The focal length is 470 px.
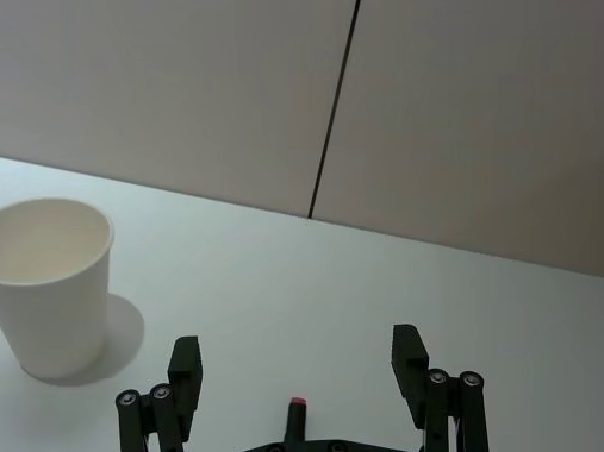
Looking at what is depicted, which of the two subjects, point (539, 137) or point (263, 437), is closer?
point (263, 437)

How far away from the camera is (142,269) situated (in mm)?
451

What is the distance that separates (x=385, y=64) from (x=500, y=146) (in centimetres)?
14.9

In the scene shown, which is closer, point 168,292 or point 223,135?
point 168,292

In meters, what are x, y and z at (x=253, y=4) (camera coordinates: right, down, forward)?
(-0.045, -0.203, 0.418)

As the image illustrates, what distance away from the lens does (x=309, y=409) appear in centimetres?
37.5

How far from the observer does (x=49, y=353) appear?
327 millimetres

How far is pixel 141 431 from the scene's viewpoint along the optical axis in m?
0.131

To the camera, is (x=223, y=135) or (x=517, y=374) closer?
(x=517, y=374)

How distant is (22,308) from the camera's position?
0.288 metres

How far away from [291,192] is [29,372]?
1.025 feet

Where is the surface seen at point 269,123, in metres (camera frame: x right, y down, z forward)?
(-0.034, -0.109, 0.491)

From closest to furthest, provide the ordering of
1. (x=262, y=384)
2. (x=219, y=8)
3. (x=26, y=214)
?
(x=26, y=214), (x=262, y=384), (x=219, y=8)

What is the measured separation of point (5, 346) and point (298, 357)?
9.33 inches

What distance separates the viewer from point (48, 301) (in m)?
0.288

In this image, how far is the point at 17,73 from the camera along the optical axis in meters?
0.480

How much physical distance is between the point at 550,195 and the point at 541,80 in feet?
0.445

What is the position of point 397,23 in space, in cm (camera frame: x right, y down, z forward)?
(8.6, -18.3, 41.8)

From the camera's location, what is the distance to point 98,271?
0.304 metres

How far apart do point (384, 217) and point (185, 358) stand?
1.383 feet

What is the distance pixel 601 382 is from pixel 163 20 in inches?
21.12

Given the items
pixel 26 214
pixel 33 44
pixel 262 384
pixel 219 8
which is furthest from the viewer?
pixel 33 44

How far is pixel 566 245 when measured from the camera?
551 mm
